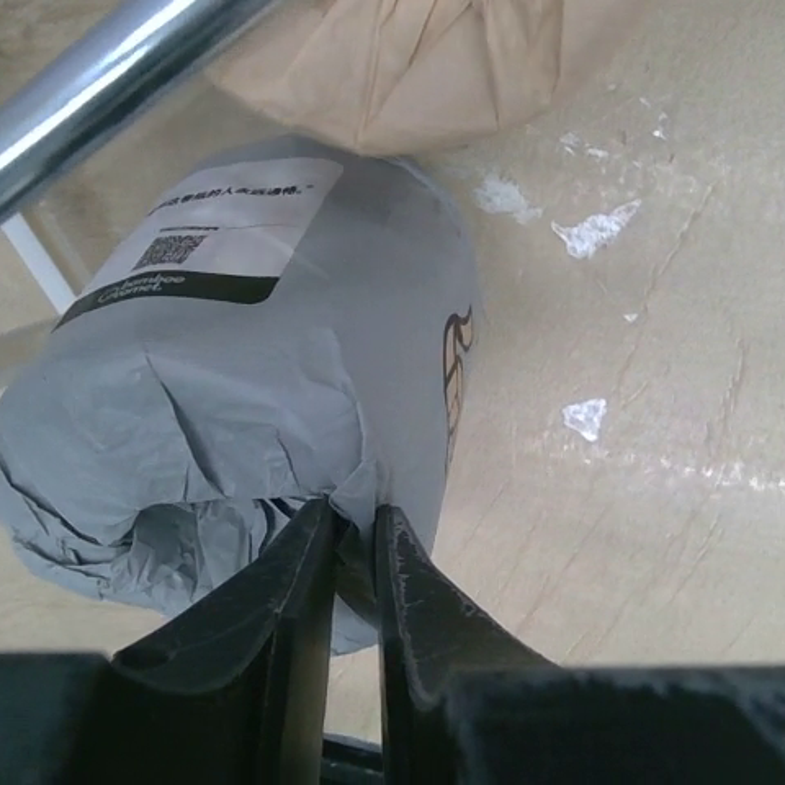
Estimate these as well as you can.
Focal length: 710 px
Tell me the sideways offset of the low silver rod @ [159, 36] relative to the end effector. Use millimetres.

left 19

